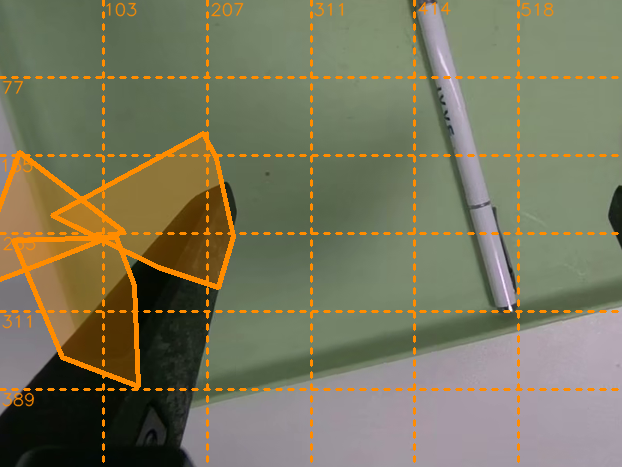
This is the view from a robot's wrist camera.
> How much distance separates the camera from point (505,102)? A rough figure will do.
Close to 199 millimetres.
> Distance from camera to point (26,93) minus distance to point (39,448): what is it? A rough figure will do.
by 155 millimetres
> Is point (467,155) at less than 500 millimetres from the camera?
Yep
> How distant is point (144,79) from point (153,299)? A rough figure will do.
It comes to 151 millimetres.
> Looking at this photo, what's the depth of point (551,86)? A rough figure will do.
195 millimetres or so.
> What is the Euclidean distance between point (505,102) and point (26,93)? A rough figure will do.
Roughly 196 millimetres.
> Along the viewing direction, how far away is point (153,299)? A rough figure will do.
The camera is 89 millimetres from point (153,299).
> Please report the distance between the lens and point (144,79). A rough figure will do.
Close to 215 millimetres.
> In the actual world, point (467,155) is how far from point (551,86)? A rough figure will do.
That's roughly 46 millimetres.
